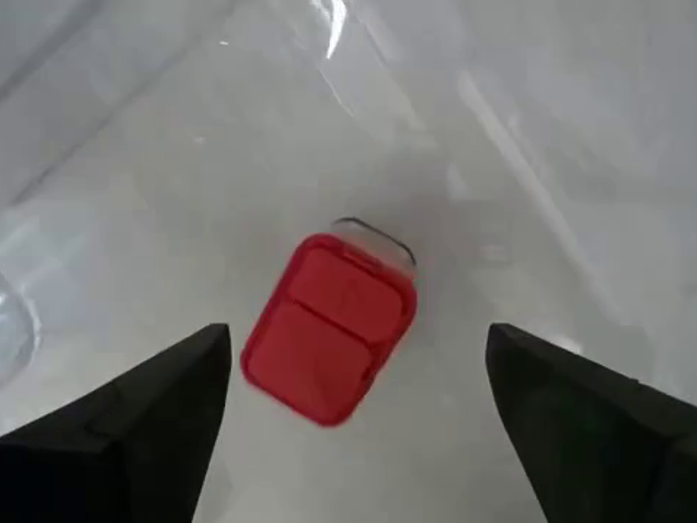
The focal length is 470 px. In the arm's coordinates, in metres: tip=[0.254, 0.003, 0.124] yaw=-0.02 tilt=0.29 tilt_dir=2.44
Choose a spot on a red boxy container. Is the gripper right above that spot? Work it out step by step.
Red boxy container: at (330, 327)
Going straight down, the gripper lands at: (386, 297)
Error right in the picture ~ -0.020 m
Error up in the picture ~ -0.011 m
Picture right, in the arm's axes = (cos(yaw), sin(yaw)) = (cos(-0.02), sin(-0.02)) = (1.000, -0.020)
Picture up, in the arm's axes = (-sin(yaw), cos(yaw)) = (0.020, 1.000)
Move = error right * picture right + error up * picture up = -0.020 * (1.000, -0.020) + (-0.011) * (0.020, 1.000) = (-0.020, -0.011) m
Target = tip + move = (0.254, 0.003) + (-0.020, -0.011) = (0.234, -0.008) m
Distance to move = sqrt((-0.020)**2 + (-0.011)**2) = 0.023 m
Lined up (within 0.02 m)? 0.023 >= 0.02, so no
